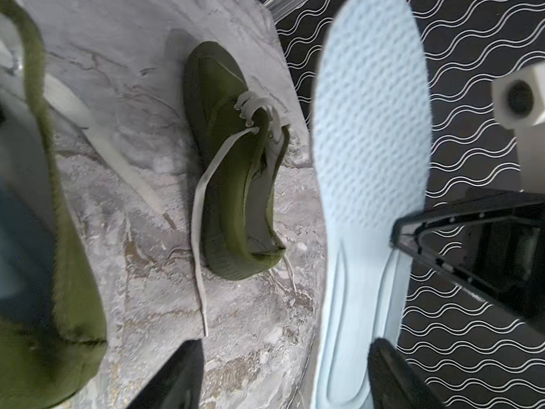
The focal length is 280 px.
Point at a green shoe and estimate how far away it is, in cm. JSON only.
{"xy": [242, 151], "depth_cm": 27.0}
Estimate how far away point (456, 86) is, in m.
0.556
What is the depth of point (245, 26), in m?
0.501
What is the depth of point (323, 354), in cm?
16.1
